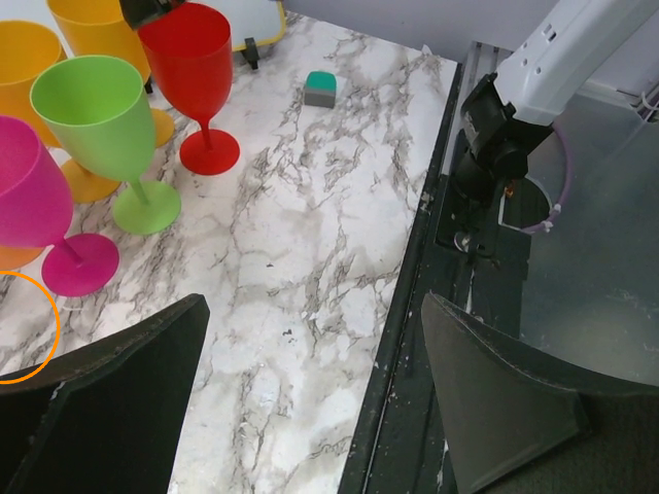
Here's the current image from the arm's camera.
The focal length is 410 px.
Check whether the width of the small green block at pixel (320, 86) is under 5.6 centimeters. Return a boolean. true
